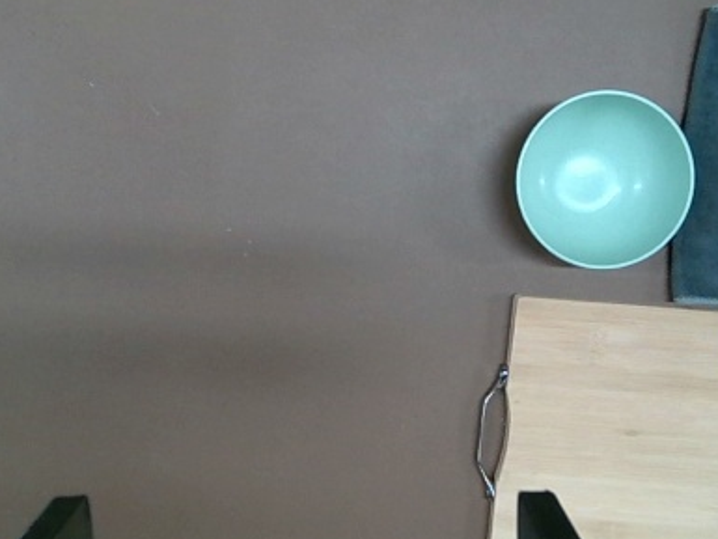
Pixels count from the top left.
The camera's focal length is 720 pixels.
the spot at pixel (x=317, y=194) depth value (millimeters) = 589
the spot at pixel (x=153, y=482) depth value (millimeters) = 623
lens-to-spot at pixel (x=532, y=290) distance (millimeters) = 598
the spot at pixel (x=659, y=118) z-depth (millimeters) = 537
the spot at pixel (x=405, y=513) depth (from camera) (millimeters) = 623
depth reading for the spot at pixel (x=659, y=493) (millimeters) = 605
